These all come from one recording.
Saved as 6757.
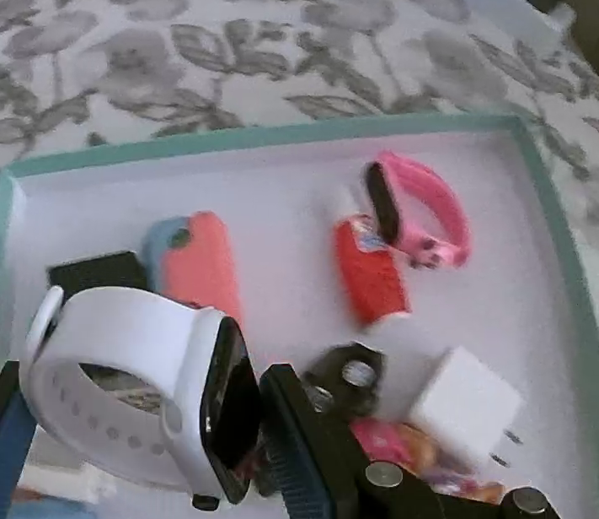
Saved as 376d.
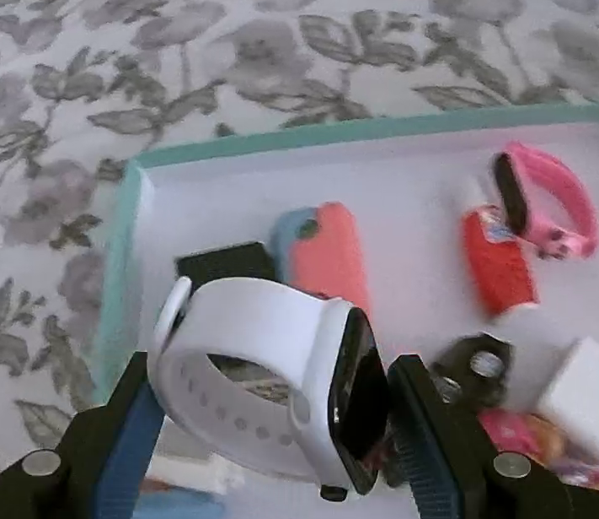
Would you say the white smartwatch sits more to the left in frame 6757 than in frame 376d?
yes
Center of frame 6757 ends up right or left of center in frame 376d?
right
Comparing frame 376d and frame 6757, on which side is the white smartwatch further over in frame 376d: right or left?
right
